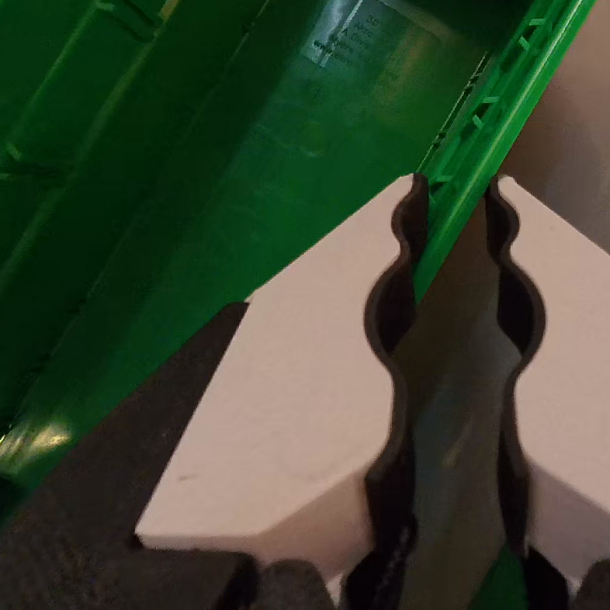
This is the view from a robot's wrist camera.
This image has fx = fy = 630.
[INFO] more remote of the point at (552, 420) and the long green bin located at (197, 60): The long green bin located at (197, 60).
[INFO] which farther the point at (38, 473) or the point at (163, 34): The point at (38, 473).
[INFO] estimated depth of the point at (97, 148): 0.194 m.
